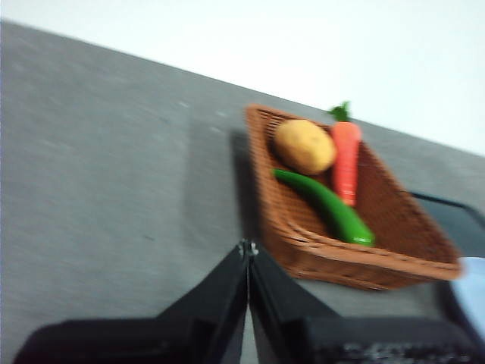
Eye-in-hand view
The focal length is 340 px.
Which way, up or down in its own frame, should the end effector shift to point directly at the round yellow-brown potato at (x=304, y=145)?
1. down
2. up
1
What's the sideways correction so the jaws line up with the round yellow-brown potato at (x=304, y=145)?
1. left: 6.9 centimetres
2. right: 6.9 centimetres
2
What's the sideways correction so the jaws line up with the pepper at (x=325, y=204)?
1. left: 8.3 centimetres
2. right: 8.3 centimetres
2
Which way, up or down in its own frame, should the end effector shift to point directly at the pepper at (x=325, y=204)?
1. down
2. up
1
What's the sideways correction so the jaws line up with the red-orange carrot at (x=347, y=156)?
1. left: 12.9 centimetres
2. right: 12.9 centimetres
2
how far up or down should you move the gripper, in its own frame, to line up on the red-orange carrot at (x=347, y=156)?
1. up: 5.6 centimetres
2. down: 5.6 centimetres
2
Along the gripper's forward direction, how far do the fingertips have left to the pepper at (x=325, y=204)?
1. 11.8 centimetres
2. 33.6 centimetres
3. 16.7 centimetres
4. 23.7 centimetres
4
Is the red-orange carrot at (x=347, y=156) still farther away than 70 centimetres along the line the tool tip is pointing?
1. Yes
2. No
2
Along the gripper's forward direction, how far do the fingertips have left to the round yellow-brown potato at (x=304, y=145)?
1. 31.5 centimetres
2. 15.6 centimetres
1
